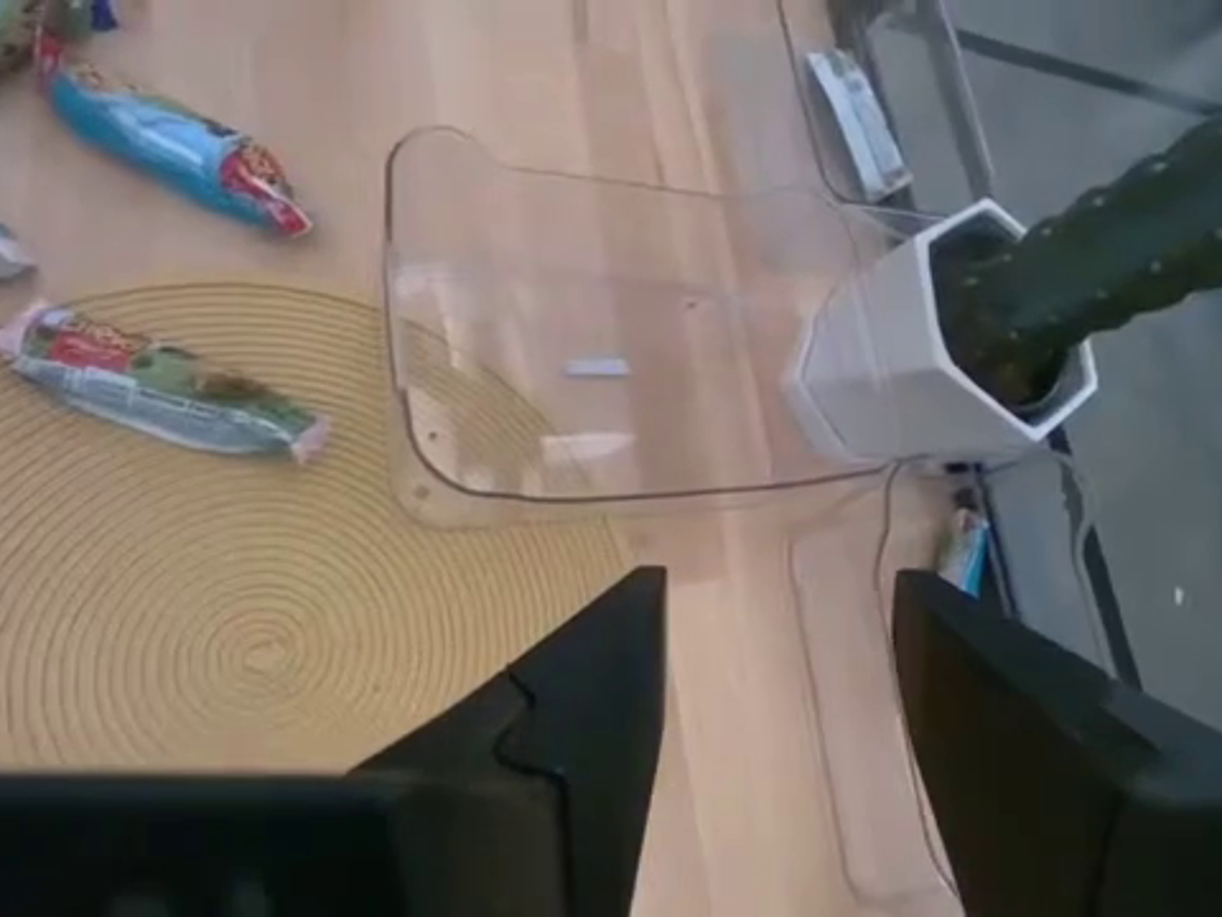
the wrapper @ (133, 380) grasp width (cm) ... 4.1
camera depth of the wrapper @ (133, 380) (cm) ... 34.7
